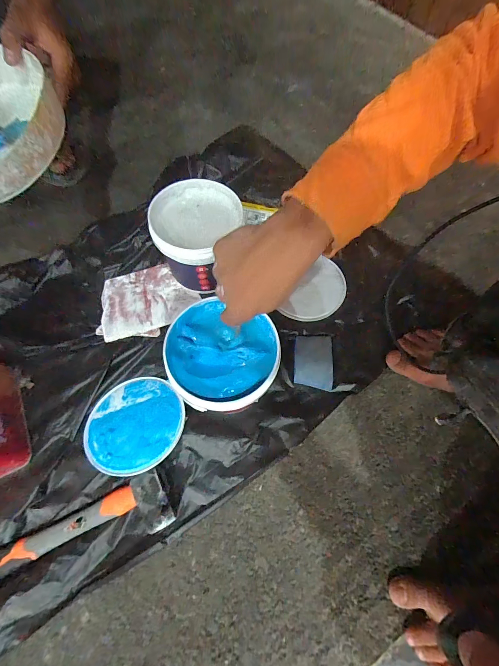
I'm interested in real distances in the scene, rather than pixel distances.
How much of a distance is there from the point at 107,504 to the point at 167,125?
91.3 centimetres

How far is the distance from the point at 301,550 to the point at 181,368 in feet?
0.95

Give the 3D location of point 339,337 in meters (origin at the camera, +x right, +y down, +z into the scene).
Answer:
(0.153, 0.008, 0.514)

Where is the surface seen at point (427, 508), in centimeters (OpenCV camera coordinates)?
(24.8, 24.3, 42.0)

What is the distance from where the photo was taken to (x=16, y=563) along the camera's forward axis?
37.1 centimetres

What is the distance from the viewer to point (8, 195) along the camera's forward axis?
14.36 inches

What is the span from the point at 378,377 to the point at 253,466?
23.9 cm

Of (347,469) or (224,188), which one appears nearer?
(347,469)

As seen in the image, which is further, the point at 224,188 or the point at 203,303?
the point at 224,188

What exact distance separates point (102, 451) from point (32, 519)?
125 mm

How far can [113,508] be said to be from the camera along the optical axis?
15.40 inches

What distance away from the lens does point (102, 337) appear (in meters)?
0.51

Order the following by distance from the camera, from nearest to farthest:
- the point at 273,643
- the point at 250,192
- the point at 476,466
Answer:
1. the point at 273,643
2. the point at 476,466
3. the point at 250,192

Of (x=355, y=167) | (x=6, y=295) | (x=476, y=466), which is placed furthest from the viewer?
(x=6, y=295)

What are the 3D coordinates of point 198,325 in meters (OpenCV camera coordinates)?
(-0.070, -0.010, 0.412)

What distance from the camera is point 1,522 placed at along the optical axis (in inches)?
15.82

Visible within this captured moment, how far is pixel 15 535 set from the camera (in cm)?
39.5

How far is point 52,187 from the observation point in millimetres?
638

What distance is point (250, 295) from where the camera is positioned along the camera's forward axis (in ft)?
0.94

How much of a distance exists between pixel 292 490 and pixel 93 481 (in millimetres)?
280

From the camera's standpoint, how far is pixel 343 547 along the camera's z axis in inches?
15.86

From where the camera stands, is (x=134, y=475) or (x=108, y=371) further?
(x=108, y=371)

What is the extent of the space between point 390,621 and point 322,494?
0.509 feet
